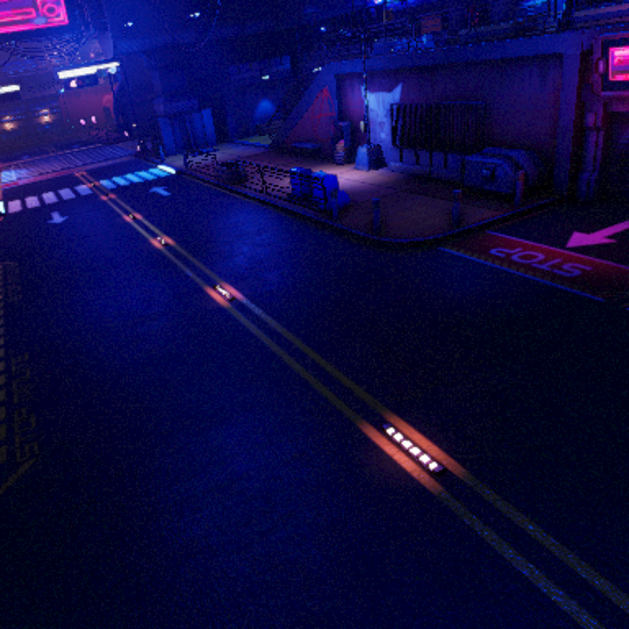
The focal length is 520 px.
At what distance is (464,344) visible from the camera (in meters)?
10.6

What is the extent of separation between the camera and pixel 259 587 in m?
6.18

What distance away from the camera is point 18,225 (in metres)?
24.3

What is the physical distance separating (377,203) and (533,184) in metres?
5.20

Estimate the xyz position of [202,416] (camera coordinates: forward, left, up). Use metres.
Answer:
(9.17, 2.04, -1.81)

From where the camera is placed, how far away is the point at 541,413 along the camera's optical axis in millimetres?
8648

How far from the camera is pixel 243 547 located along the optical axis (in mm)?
6672

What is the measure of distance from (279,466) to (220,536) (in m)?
1.45

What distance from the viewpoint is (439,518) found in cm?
696

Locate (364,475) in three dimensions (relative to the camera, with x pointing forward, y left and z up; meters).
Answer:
(7.68, -0.64, -2.28)

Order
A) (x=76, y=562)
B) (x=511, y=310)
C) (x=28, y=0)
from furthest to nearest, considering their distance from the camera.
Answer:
1. (x=28, y=0)
2. (x=511, y=310)
3. (x=76, y=562)

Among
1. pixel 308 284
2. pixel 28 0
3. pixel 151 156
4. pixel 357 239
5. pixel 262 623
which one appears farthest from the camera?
pixel 28 0

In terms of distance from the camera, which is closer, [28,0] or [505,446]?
[505,446]

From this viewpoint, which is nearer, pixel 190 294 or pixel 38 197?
pixel 190 294

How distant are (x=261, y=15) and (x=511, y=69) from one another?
27.2m

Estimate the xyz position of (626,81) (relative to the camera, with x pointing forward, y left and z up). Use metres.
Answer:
(14.95, -8.00, 6.15)

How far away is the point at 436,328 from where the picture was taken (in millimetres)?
11269

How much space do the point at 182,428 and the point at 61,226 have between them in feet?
59.0

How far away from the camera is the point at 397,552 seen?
21.4 feet

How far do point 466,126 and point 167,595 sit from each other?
19013mm

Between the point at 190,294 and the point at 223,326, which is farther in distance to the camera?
the point at 190,294

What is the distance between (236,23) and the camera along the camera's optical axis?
37.8 meters

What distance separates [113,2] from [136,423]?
3325 cm
